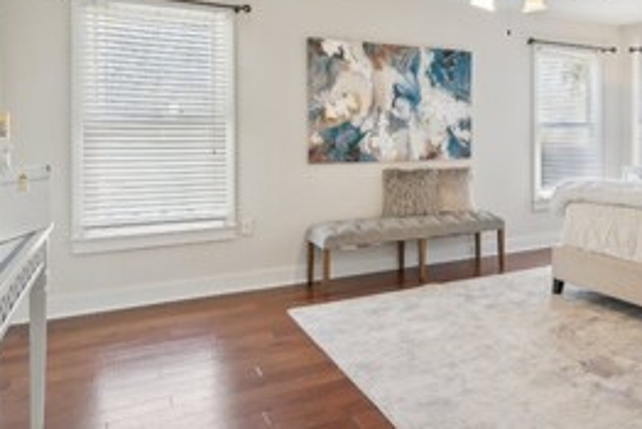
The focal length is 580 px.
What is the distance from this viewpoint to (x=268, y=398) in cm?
298

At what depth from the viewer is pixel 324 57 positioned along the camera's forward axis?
488cm

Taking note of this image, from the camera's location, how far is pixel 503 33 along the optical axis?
532 cm

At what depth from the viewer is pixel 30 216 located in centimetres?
247

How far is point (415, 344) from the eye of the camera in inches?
134

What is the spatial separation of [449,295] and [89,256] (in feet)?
8.15

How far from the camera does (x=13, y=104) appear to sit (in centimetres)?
439

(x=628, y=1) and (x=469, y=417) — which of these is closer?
(x=469, y=417)

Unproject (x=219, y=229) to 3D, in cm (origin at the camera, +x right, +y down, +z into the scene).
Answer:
(-67, 7, 488)

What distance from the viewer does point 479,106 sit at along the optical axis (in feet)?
17.6

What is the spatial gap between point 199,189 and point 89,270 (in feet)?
2.80

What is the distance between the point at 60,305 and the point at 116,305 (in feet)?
1.05

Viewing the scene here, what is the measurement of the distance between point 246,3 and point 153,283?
2174mm

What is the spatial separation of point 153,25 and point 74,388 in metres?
2.49

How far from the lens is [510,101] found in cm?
546

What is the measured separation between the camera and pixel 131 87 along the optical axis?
4589mm

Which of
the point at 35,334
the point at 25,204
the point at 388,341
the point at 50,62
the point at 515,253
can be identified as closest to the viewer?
the point at 25,204

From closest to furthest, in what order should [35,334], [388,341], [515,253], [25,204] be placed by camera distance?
[25,204]
[35,334]
[388,341]
[515,253]

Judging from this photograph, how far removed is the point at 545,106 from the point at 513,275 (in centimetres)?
204

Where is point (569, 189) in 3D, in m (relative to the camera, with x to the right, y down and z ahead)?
(1.75, -0.16, 3.77)

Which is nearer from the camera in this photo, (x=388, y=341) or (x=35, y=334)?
(x=35, y=334)

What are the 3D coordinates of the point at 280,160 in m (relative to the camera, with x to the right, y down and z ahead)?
(-0.25, -0.46, 4.93)

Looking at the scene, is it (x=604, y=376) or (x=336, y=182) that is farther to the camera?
(x=336, y=182)
